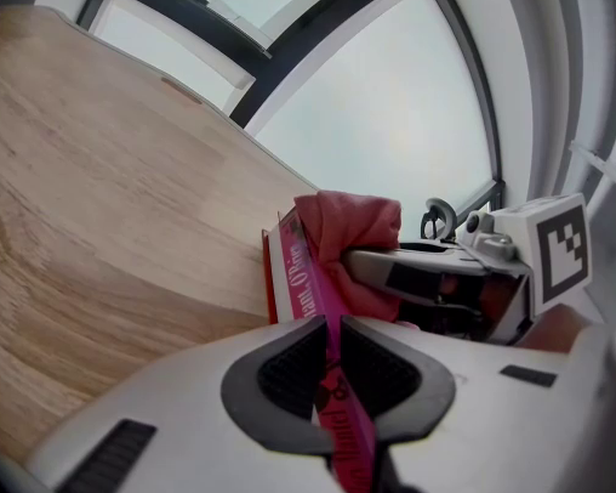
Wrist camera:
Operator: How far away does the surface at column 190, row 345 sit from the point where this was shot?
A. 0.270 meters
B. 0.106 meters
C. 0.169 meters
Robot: B
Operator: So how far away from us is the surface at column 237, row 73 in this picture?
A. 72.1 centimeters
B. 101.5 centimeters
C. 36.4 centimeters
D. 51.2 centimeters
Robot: D
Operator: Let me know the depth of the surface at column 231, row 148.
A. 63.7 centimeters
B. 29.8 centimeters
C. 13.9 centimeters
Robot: B
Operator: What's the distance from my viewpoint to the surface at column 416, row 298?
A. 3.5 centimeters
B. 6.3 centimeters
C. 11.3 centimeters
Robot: C
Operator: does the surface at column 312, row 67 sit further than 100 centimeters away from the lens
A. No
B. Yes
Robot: A
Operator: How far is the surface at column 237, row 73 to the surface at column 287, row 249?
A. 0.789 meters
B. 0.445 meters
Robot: A
